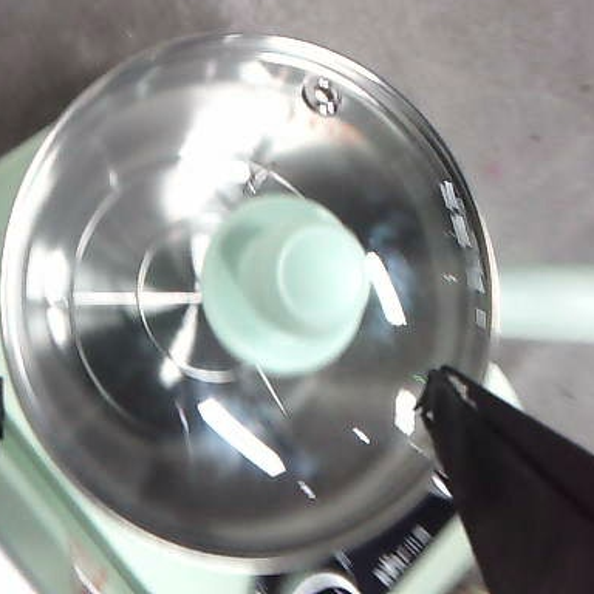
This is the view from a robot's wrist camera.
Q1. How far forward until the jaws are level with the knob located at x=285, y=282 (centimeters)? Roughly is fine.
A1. 5 cm

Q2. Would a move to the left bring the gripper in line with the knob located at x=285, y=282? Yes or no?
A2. no

